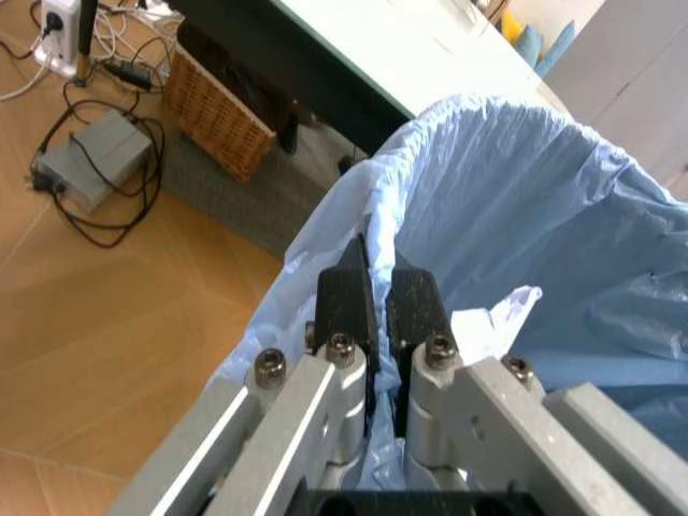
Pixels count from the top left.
<question>depth check: the point at <640, 48> beyond the point at <134, 81>?</question>
<answer>yes</answer>
<question>depth check: the point at <556, 73> beyond the point at <233, 209>?</question>
<answer>yes</answer>
<question>How far is the point at <197, 176> from where the picture was taken in inches?</question>
<answer>40.6 inches</answer>
